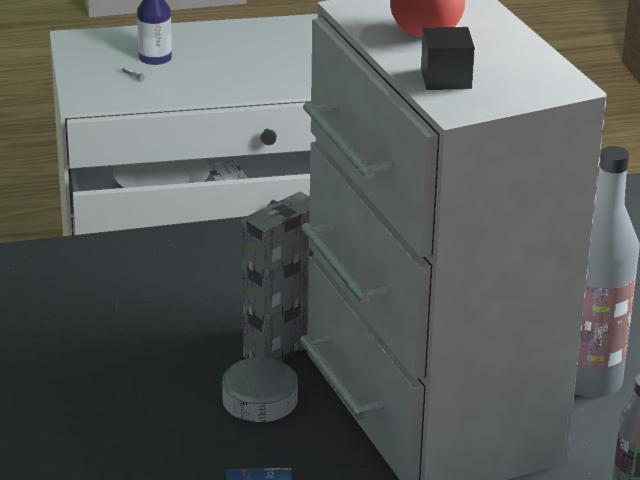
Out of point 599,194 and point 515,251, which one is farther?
point 599,194

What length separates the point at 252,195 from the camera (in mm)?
3245

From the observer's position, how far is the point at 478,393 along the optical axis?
2.032 m

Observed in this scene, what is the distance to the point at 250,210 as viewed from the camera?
10.695 ft

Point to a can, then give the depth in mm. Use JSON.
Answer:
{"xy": [259, 390], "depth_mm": 2186}

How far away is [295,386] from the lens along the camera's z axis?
219.9 centimetres

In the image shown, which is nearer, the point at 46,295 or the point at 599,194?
the point at 599,194

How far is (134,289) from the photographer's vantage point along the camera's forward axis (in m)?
2.413

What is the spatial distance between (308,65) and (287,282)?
1.171 m

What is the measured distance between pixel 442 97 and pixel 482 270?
182mm

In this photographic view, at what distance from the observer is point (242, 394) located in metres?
2.180

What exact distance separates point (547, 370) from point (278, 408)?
31.6 cm

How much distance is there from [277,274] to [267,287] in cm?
1.9

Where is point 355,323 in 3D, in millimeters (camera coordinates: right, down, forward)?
(38, 90, 2123)

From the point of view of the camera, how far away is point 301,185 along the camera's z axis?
3.251 m

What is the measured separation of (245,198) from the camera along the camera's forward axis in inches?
127.77

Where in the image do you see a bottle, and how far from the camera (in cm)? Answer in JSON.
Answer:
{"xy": [608, 283], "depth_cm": 215.8}

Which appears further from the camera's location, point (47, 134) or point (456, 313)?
point (47, 134)

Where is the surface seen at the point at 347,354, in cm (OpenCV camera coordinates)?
(3.0, 12.6, 216.5)
